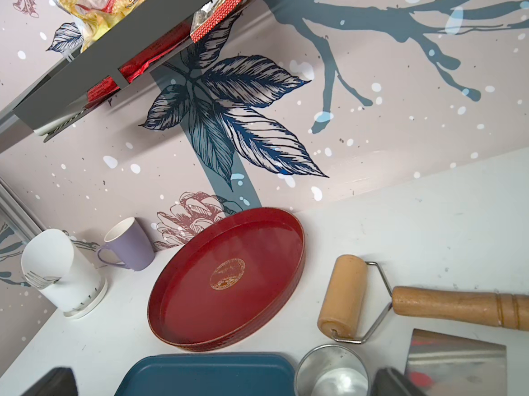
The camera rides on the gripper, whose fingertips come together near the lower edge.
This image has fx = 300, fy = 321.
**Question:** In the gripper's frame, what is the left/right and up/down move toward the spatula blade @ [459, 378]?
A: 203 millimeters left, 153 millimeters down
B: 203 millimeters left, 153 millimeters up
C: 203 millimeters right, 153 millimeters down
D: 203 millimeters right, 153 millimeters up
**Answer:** C

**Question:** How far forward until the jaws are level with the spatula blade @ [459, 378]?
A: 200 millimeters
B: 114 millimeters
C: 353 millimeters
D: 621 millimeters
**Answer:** B

